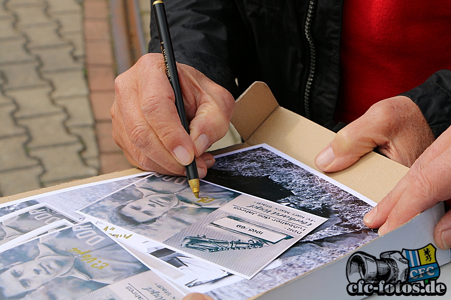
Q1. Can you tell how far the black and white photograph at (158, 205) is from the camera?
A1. Looks like 51.4 centimetres.

